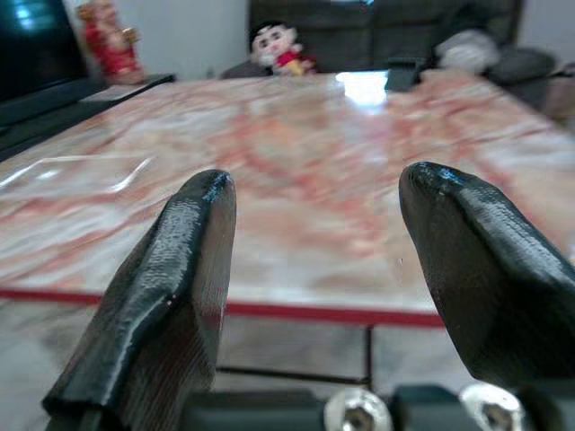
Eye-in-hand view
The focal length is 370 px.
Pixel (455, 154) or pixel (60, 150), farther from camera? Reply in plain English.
Pixel (60, 150) is more distant.
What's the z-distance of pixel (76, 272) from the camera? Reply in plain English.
33.0 cm from the camera.
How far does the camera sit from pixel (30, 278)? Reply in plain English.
Close to 32.9 cm.
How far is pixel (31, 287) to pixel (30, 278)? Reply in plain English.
The distance is about 1.5 cm.
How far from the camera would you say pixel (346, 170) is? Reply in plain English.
Its depth is about 46.7 cm.
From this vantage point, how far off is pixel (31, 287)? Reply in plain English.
The camera is 31.8 cm from pixel (31, 287).
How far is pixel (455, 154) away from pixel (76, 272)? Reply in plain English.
approx 46.3 cm
